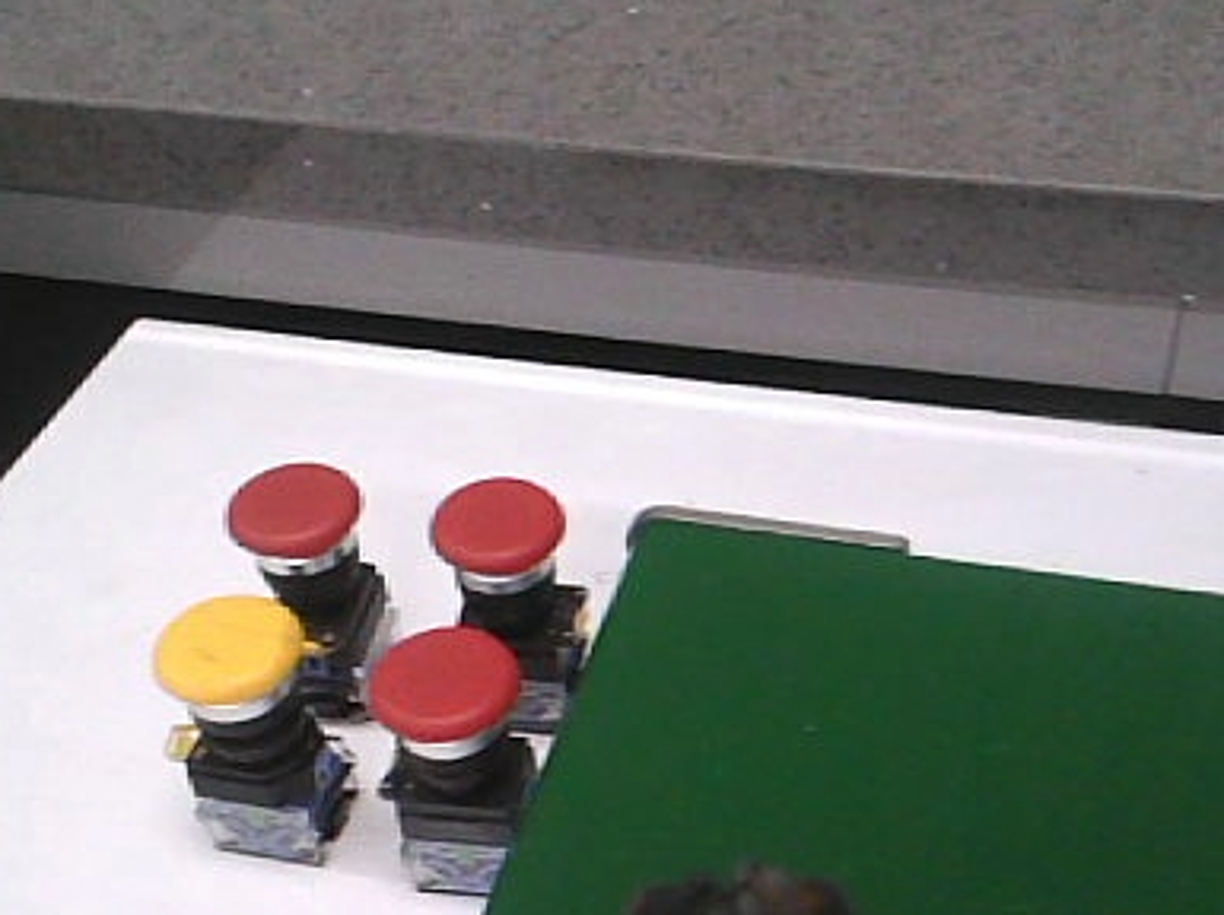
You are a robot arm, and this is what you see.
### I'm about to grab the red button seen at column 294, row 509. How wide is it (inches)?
About 1.4 inches, judging by the image.

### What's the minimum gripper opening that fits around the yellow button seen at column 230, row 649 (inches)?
Best guess: 1.4 inches.

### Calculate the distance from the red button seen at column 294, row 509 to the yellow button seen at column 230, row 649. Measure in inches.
I get 2.2 inches.

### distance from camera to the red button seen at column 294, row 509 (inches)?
The red button seen at column 294, row 509 sits about 17.3 inches away.

